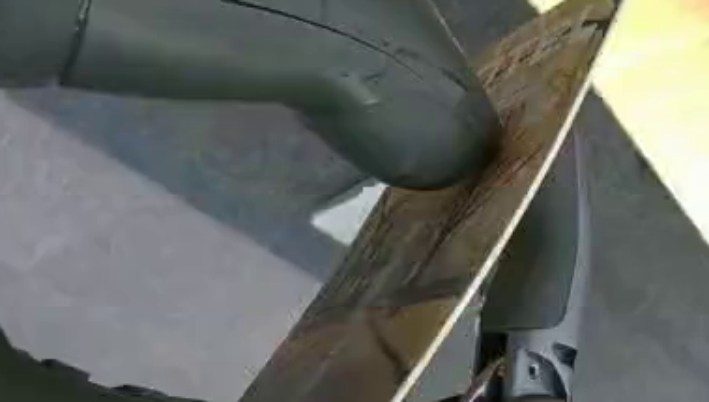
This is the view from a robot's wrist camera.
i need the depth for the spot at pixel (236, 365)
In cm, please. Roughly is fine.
239 centimetres
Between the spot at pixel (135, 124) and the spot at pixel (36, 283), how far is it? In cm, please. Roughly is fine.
75 centimetres
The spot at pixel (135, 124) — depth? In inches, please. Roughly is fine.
62 inches
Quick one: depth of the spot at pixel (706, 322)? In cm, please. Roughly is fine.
193 centimetres
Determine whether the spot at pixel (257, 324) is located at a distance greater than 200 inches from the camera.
Nope
